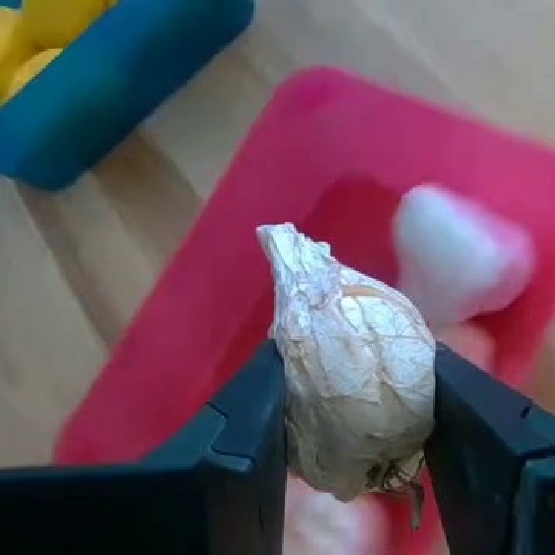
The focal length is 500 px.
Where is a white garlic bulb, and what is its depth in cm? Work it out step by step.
Position in the image: (349, 332)
Endpoints: (343, 265), (370, 489)
Span in the image = √((370 − 343)² + (489 − 265)²) = 226 px
True span ≈ 4.4 cm
Depth = focal length × true span ÷ span in the image = 500 × 4.4 ÷ 226 = 9.7 cm
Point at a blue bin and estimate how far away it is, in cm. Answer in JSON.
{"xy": [136, 54], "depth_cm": 25.3}
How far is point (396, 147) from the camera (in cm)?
21.2
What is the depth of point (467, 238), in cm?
17.6
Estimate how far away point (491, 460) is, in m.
0.07
